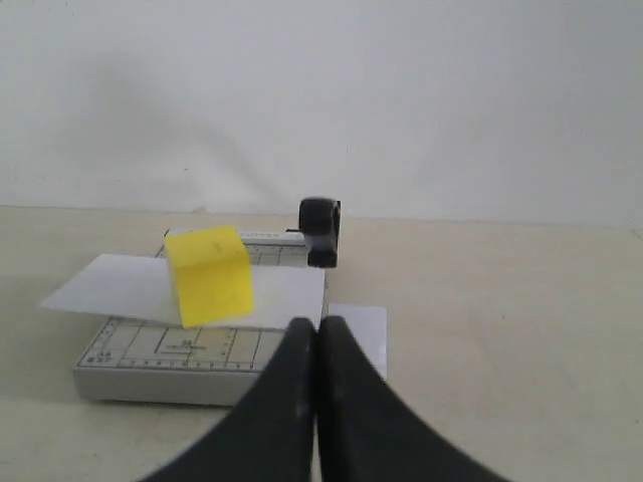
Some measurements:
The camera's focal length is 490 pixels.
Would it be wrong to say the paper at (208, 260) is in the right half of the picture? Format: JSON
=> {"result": "yes"}
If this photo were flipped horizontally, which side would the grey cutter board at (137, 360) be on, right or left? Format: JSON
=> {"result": "right"}
